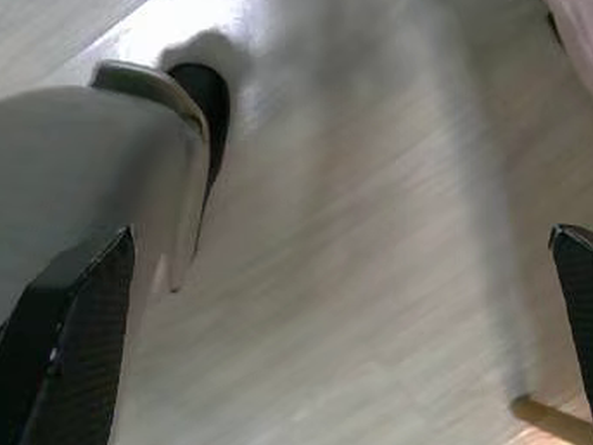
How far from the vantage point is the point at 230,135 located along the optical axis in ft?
2.001

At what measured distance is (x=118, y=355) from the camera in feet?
0.337

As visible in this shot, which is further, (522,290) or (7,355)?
(522,290)

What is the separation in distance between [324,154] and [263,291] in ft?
0.458

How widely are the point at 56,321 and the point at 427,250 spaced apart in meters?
0.597

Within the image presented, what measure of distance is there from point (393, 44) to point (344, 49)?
0.042 m

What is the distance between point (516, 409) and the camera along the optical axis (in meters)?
0.717

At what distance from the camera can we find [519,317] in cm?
69.1

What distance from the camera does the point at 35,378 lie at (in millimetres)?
76

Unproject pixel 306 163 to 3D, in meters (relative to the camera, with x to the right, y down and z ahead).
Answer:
(0.009, -0.053, 0.623)

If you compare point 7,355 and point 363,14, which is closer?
point 7,355

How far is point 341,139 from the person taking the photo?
0.618m

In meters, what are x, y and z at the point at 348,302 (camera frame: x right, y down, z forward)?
(0.049, 0.074, 0.671)

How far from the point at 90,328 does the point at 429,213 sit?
0.578m

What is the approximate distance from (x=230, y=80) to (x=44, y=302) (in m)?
0.530

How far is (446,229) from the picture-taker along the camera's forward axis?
65.3 cm

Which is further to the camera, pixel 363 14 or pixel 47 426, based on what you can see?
pixel 363 14

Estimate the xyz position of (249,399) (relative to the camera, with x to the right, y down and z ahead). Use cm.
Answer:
(-4.5, 17.0, 69.4)

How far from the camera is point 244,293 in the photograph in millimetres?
655

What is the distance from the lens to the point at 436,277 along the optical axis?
67.0 cm

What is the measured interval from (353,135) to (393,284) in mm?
149
